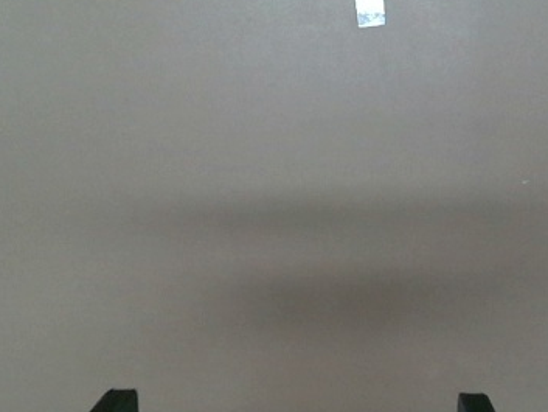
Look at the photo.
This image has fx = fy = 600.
**What's the range from the camera to point <27, 0>?
(A) 0.980 m
(B) 0.563 m**
B

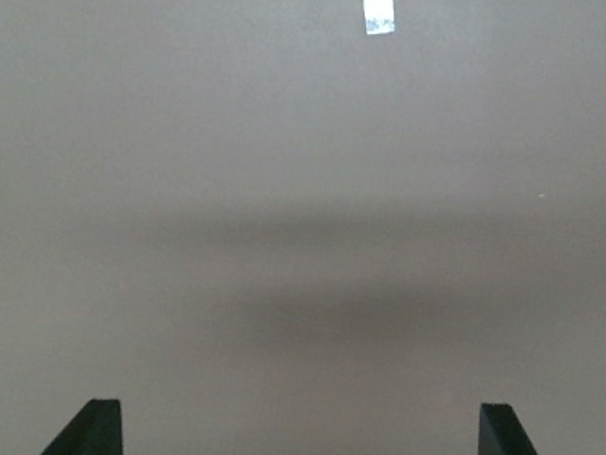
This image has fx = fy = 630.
**What's the range from the camera to point <566, 345>?
(A) 0.121 m
(B) 0.263 m
(C) 0.573 m**
C

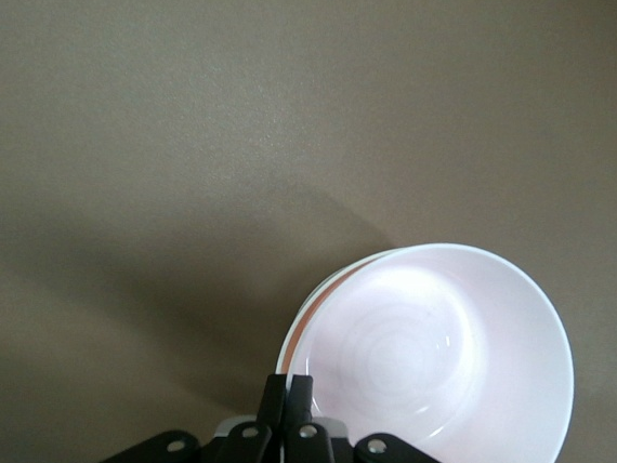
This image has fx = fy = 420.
**What's the range from the camera to point <301, 400>?
(A) 0.139 m
(B) 0.074 m
(C) 0.021 m
(D) 0.039 m**
A

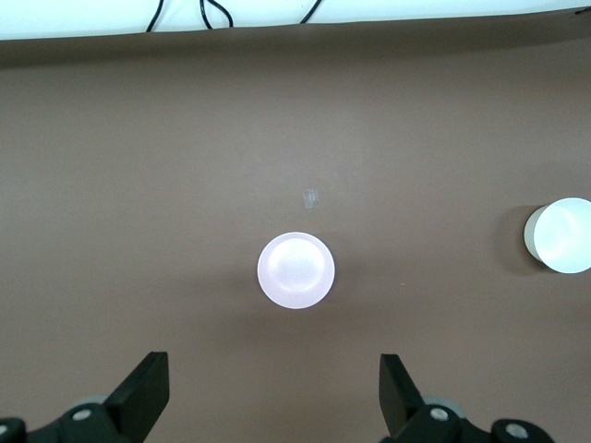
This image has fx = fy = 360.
**What's the range from the camera to point <117, 398>?
(A) 0.546 m
(B) 0.250 m
(C) 0.053 m
(D) 0.115 m**
D

